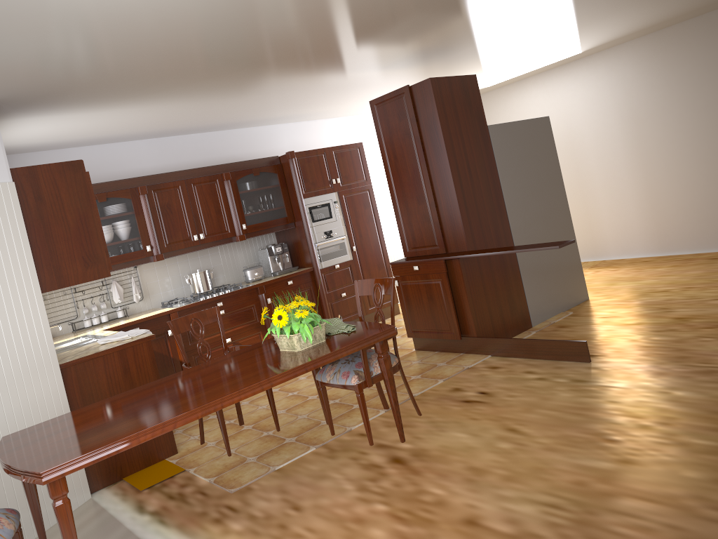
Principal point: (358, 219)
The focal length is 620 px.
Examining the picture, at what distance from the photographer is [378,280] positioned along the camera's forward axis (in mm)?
3369

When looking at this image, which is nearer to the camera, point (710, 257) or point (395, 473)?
point (395, 473)

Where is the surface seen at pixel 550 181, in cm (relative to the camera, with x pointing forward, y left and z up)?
(567, -176, 35)

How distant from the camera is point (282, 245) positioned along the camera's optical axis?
654cm

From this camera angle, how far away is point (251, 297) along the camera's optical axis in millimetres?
6001

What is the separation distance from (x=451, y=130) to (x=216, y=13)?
2.35 m

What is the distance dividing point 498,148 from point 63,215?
11.1 feet

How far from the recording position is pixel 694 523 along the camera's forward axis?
220cm

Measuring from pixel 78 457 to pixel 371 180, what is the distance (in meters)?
6.08

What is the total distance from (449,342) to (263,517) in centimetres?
243

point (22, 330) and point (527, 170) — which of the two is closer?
point (22, 330)

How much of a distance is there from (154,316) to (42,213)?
1777mm

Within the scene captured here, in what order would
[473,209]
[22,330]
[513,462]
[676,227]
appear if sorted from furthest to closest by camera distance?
[676,227] → [473,209] → [22,330] → [513,462]

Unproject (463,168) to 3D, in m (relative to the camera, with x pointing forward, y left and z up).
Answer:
(4.96, -0.83, 0.41)

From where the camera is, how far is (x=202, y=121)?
5.87 m

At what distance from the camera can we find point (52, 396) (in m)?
3.62

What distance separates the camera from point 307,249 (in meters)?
6.48

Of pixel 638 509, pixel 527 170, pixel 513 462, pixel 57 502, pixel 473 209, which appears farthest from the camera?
pixel 527 170

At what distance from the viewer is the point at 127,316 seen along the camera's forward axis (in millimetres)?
5691

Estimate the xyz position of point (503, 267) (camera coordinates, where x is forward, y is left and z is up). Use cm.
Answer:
(512, -120, -39)

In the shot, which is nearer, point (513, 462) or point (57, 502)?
point (57, 502)

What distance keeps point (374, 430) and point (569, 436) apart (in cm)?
119

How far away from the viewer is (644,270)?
6530 millimetres
